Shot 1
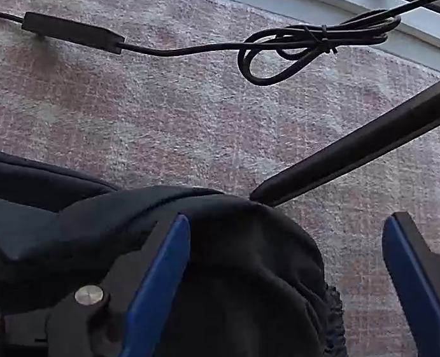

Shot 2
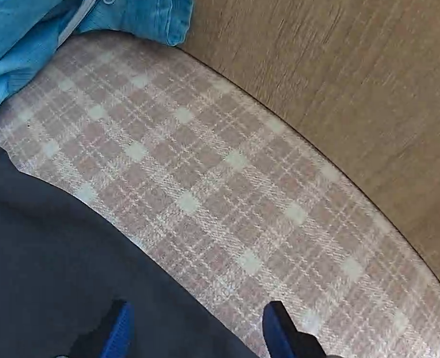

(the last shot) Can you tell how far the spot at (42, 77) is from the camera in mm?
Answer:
214 millimetres or so.
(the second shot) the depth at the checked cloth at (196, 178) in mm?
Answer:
The checked cloth at (196, 178) sits about 172 millimetres away.
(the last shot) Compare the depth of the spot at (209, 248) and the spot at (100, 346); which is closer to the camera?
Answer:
The nearer one is the spot at (100, 346).
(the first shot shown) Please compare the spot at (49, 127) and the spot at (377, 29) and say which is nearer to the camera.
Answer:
The spot at (377, 29), by the look of it.
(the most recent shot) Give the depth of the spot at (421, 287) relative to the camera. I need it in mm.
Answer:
Close to 146 millimetres.
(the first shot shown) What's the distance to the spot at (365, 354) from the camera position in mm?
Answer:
219 millimetres from the camera.
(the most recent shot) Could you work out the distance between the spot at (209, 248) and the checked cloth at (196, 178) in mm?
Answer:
Around 42 millimetres, point to point.
